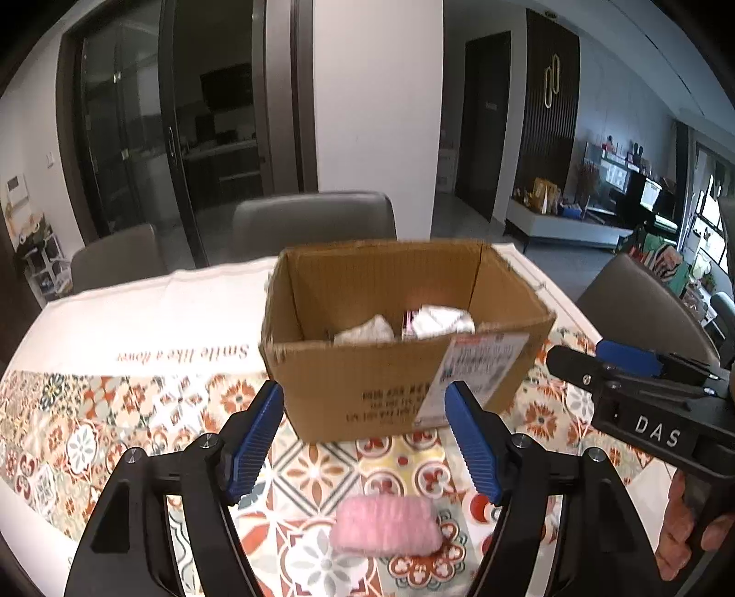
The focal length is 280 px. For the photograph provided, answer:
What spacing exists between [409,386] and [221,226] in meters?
2.844

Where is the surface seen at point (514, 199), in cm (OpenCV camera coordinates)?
(129.0, -97.7, 204.5)

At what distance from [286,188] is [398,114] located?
68.3 cm

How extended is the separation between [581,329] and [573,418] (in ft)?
0.660

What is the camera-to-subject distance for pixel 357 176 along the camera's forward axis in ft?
4.003

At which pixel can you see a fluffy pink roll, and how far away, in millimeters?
[386,528], 168 millimeters

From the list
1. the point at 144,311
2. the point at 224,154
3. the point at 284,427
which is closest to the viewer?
the point at 284,427

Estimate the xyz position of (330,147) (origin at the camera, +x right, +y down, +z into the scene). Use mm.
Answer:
(-151, -740, 1109)

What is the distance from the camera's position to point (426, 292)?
1.092ft

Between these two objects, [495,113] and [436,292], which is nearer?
[436,292]

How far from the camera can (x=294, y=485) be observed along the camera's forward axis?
0.770 feet

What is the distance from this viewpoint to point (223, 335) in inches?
15.43

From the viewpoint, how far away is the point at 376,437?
0.884ft

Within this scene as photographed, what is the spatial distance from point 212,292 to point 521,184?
8.364ft

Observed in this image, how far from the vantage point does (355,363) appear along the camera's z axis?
186mm

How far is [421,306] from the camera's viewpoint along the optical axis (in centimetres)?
34.5

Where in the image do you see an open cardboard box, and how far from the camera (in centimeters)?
(404, 391), 21.5 centimeters

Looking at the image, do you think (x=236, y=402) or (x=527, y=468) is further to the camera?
(x=236, y=402)

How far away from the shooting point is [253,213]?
0.556 meters
